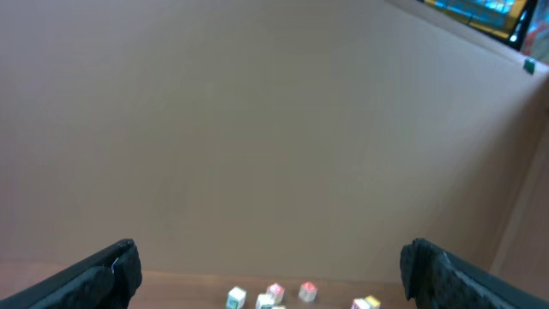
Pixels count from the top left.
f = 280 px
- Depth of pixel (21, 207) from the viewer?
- About 55.5 cm
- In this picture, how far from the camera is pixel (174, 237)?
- About 64.5 cm
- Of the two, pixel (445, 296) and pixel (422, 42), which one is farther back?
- Pixel (422, 42)
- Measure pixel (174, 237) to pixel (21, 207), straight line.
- About 30.5 cm
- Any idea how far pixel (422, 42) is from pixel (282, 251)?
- About 63.1 cm
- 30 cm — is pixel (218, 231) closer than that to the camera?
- No
